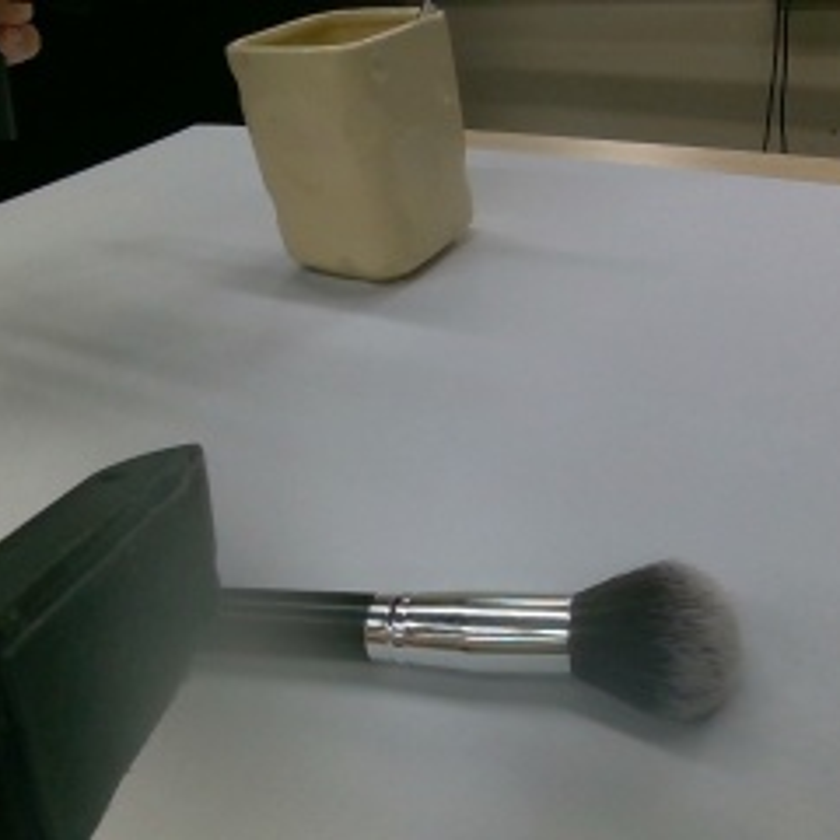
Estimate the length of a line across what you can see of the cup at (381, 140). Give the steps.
Physical size ~ 9.5 cm
Endpoints: (260, 165), (459, 125)
Apparent size = sqrt((459 - 260)**2 + (165 - 125)**2) = 203 px
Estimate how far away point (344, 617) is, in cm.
18.9
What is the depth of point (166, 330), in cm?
35.9
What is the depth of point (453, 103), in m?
0.358
